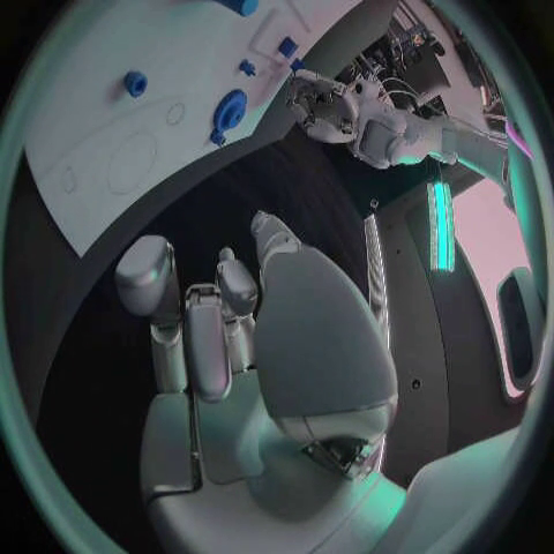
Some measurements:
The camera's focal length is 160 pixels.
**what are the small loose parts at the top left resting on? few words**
the white table surface

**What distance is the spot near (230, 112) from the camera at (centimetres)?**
17 cm

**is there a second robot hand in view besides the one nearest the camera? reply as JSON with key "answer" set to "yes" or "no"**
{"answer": "yes"}

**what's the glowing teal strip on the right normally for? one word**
Lighting

